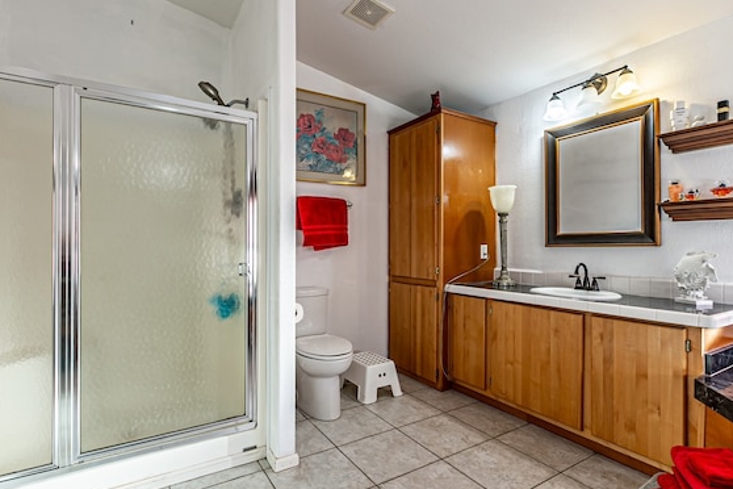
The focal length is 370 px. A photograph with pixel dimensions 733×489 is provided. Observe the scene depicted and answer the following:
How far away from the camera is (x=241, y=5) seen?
2.50 metres

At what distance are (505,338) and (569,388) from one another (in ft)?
1.52

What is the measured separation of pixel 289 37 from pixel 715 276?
2441 millimetres

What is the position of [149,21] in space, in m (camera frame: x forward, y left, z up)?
(2.55, 1.45, 1.49)

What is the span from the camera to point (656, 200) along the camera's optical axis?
6.93 ft

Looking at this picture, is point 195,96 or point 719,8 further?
point 195,96

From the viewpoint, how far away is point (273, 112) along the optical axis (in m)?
1.92

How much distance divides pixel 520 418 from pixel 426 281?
114cm

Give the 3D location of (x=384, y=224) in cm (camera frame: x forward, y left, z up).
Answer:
(343, -17, 19)

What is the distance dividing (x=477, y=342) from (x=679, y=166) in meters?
1.58

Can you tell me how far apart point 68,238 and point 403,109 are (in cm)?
278

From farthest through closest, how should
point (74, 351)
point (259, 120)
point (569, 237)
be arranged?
1. point (569, 237)
2. point (259, 120)
3. point (74, 351)

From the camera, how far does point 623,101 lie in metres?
2.30

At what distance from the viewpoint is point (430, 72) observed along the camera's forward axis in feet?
9.30

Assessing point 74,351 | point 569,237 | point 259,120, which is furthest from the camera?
point 569,237

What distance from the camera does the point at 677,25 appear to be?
1993 millimetres

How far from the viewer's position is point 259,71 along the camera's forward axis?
216cm

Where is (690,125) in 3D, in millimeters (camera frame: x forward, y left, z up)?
(1970, -1743, 639)

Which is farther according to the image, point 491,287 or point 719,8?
point 491,287

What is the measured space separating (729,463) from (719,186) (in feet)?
4.91

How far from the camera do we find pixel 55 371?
5.30ft

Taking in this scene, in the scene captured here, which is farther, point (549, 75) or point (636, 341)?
point (549, 75)

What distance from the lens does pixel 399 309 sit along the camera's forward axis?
3.23 m
